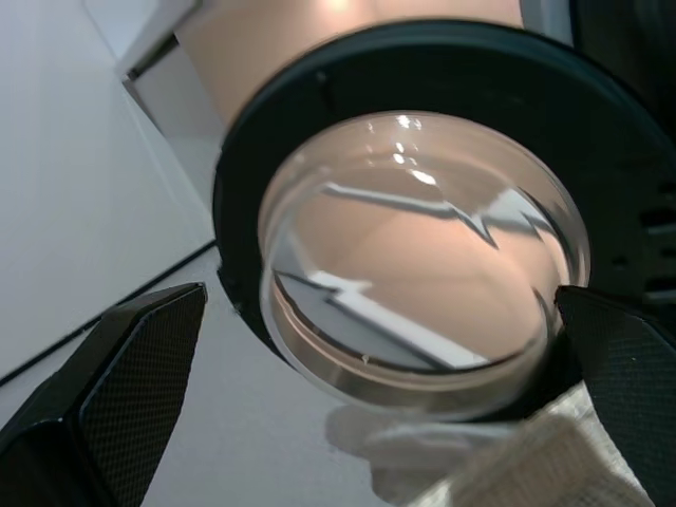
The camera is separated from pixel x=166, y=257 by 1.683 m.
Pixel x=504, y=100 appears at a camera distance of 0.272 m.
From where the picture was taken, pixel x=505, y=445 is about 0.262 m away.
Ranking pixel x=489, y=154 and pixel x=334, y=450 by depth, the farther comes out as pixel x=334, y=450.
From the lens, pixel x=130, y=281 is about 1.620 m away.
